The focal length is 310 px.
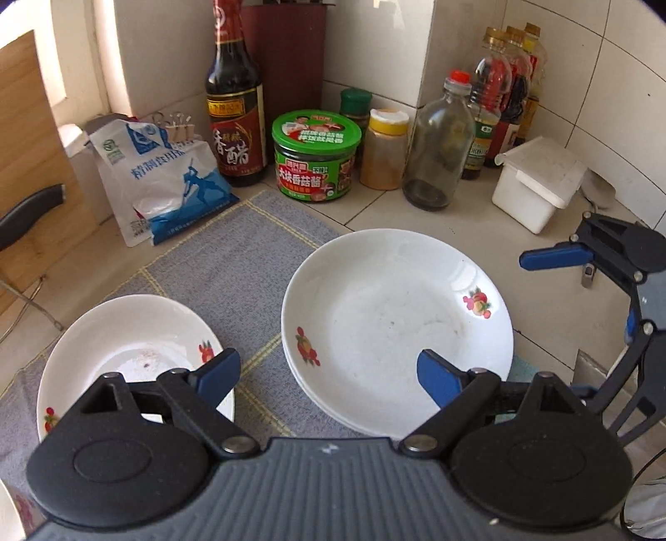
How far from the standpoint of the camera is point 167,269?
28.7 cm

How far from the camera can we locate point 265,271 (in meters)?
0.292

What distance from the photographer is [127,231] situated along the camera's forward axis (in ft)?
1.013

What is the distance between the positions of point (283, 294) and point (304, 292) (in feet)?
0.127

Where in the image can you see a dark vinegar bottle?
[235,108]

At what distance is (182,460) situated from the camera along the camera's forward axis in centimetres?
4.8

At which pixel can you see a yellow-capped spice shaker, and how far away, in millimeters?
(385, 150), 349 millimeters

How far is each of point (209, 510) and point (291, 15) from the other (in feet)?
1.353

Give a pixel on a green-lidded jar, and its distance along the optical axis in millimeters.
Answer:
[316, 158], 315 millimeters

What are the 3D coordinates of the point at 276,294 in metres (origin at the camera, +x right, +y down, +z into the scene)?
(-0.048, 0.014, 0.277)

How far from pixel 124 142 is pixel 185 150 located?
0.250 feet

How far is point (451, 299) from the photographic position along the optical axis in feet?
0.870

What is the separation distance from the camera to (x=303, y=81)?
0.347 metres

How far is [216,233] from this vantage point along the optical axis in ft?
1.061

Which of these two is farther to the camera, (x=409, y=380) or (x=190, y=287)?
(x=190, y=287)

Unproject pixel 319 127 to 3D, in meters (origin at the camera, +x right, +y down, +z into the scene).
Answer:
(-0.012, -0.176, 0.331)

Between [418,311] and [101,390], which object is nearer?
[101,390]

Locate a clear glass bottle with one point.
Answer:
(441, 146)

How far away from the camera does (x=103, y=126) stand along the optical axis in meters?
0.237

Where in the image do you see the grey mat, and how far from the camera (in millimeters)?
(233, 266), 294 millimeters

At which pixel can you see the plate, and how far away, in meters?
(396, 333), 0.250 meters

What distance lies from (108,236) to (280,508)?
0.399 meters
